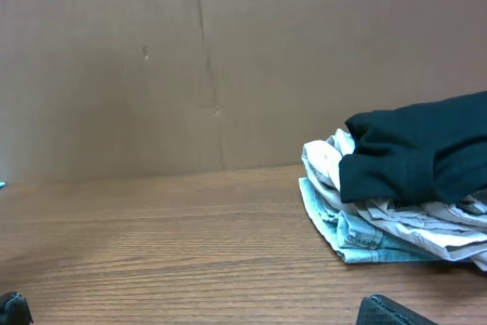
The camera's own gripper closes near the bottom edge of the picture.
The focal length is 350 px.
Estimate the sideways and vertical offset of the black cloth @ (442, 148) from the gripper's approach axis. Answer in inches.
Move 8.5 in right and 1.1 in down.
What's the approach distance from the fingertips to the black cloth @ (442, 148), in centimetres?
21.9 cm in the pointing direction.
